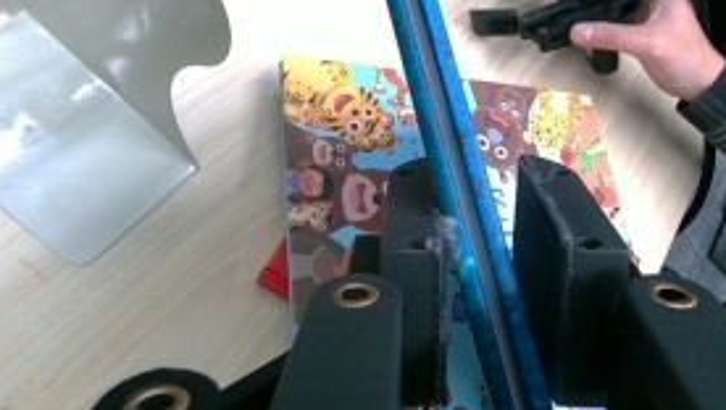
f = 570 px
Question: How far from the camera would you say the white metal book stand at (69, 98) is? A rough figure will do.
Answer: roughly 14 in

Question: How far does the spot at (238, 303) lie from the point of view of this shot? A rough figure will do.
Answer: roughly 13 in

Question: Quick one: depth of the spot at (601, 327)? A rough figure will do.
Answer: roughly 3 in

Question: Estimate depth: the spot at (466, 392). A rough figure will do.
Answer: roughly 13 in

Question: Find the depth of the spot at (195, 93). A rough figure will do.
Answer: roughly 15 in

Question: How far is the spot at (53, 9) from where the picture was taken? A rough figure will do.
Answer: roughly 13 in

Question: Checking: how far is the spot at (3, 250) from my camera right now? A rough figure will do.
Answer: roughly 12 in

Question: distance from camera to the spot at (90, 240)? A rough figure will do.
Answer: roughly 13 in

